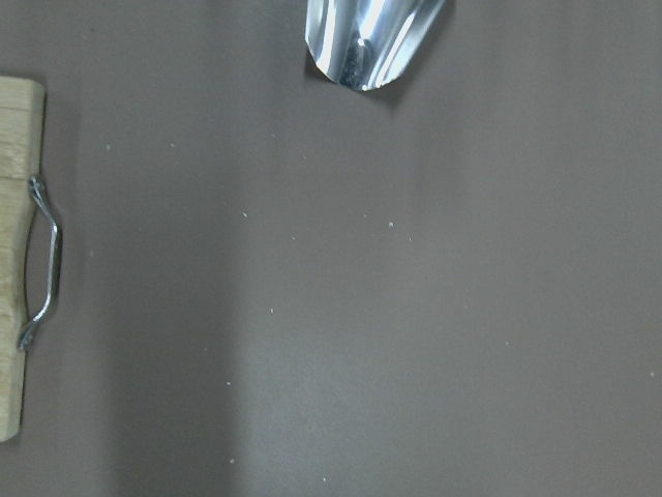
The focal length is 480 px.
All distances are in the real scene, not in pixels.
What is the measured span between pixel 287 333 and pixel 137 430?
126mm

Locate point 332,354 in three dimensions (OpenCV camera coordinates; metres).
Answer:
(0.000, 0.077, 0.343)

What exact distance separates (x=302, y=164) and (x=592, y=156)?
0.209m

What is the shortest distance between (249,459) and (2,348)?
7.18 inches

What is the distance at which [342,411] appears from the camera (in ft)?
1.132

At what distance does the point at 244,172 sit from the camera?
33.4 cm

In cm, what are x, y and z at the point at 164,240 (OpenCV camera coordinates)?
(-11.7, -0.4, 33.3)

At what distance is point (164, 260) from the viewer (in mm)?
334

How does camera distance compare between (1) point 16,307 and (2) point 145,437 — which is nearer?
(1) point 16,307

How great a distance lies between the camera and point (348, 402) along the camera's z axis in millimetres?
345

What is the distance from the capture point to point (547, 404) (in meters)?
0.353

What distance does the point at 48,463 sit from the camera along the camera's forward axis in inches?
13.23

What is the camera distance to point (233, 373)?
0.340m

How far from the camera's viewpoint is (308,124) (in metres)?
0.335

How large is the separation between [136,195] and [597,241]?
331mm

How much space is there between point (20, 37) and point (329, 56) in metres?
0.210

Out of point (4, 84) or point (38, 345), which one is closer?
point (4, 84)

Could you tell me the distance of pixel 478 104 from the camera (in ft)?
1.115

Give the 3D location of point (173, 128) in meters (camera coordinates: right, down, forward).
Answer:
(-0.110, -0.081, 0.330)

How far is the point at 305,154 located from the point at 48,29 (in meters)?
0.193
